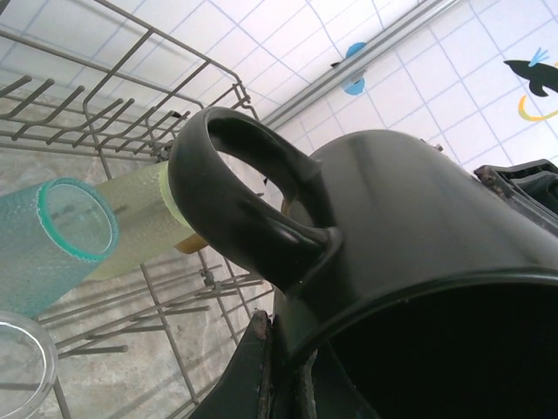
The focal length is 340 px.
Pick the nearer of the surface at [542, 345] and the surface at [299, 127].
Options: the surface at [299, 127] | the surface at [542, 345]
the surface at [542, 345]
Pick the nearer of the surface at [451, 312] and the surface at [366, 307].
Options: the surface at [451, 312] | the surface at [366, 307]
the surface at [366, 307]
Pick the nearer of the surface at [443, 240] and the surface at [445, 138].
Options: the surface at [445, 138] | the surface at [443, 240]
the surface at [443, 240]
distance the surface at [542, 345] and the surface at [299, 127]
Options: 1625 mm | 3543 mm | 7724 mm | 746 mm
746 mm
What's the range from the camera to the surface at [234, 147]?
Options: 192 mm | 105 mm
105 mm
